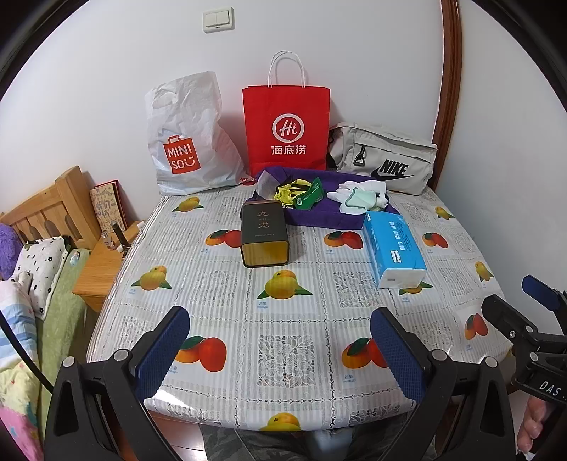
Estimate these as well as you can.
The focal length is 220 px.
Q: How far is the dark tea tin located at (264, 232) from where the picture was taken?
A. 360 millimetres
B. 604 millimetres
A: A
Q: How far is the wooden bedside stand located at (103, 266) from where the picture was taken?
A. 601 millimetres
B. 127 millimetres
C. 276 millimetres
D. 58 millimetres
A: A
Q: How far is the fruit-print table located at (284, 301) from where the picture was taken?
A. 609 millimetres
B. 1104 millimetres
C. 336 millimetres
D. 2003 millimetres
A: C
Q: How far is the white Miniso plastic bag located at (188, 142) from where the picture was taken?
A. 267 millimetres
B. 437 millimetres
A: B
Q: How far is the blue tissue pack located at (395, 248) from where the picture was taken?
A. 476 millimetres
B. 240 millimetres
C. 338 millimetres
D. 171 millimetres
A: C
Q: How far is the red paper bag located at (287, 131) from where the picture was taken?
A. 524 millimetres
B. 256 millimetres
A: A
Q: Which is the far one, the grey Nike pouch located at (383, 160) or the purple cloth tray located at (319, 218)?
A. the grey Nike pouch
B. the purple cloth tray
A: A
